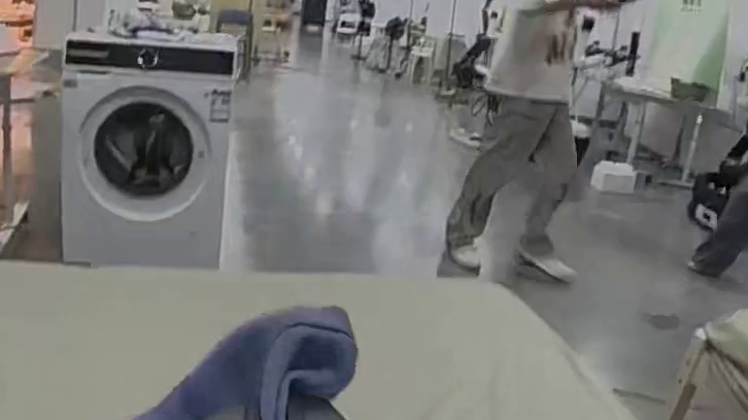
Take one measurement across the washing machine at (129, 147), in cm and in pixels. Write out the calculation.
Physical size ≈ 58.0 cm
Edges: (62, 145), (227, 151)
Size in pixels = √((227 - 62)² + (151 - 145)²) = 165 px
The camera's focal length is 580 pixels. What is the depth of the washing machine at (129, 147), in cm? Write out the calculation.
Distance from the camera = focal length · physical size / size in pixels = 580 · 58.0 / 165 = 203.9 cm
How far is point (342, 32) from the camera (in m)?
7.873
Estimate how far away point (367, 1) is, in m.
7.651
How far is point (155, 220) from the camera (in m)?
2.045
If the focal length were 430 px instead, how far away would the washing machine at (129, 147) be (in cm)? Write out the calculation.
Distance from the camera = focal length · physical size / size in pixels = 430 · 58.0 / 165 = 151.2 cm
